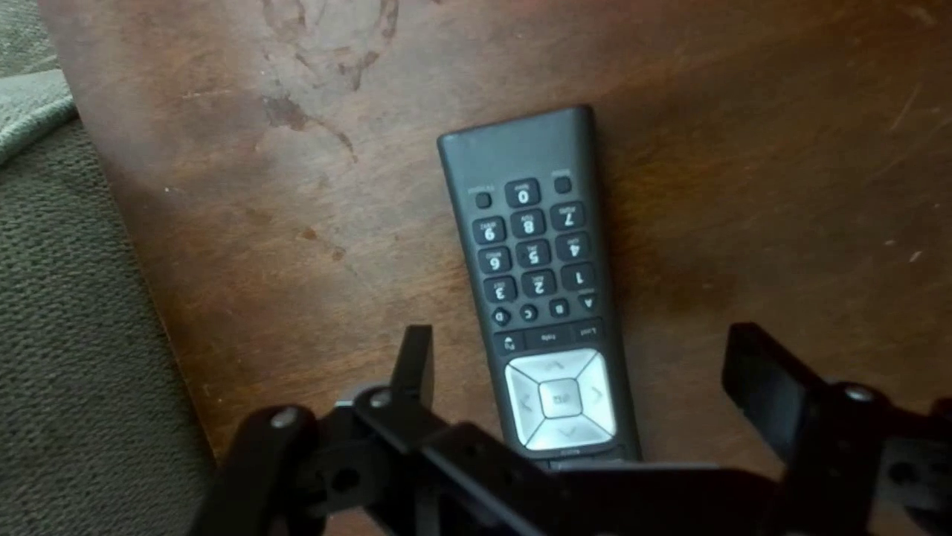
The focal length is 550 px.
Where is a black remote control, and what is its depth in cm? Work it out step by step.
Pixel: (517, 162)
Edge pixels: (475, 301), (609, 282)
Span in the image = sqrt((609 - 475)^2 + (301 - 282)^2) = 135 px
Physical span: about 4.5 cm
Depth = focal length * physical span / span in the image = 550 * 4.5 / 135 = 18.3 cm
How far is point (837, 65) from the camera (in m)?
0.176
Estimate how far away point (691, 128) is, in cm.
18.7
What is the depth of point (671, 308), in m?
0.199
